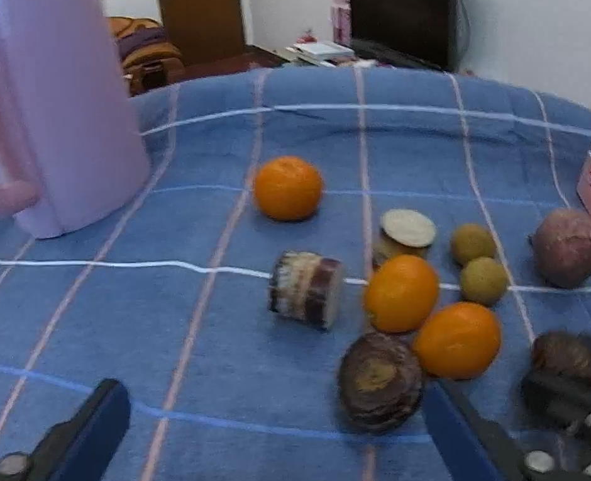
Say which is nearer to the lens: the surface at (66, 141) or the surface at (188, 426).
A) the surface at (188, 426) B) the surface at (66, 141)
A) the surface at (188, 426)
From the camera, how far is the surface at (407, 34)?
A) 28.1 in B) 59.3 in
B) 59.3 in
Quick one: depth of the surface at (535, 272)?
A) 4.6 in B) 8.2 in
B) 8.2 in
Between the surface at (154, 452) and the surface at (570, 132), which is further from where the shot was taken?
A) the surface at (154, 452) B) the surface at (570, 132)
B) the surface at (570, 132)
Tell me the distance from the camera to the surface at (233, 350).
A) 3.5 in B) 27.0 in C) 13.7 in D) 7.0 in
D) 7.0 in
